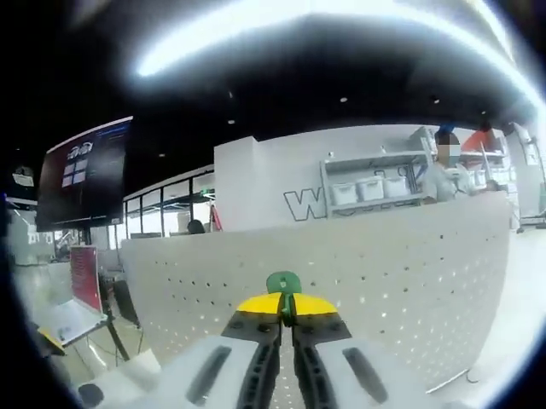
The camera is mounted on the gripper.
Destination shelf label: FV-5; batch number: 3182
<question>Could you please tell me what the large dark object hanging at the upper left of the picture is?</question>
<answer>A display screen</answer>
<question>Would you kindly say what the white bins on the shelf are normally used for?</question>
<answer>Storing items</answer>
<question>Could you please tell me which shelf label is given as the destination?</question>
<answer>The destination shelf label is FV-5.</answer>
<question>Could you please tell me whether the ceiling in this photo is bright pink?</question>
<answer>No, it isn't.</answer>
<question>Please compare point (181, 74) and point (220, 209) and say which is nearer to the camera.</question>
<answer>point (181, 74)</answer>
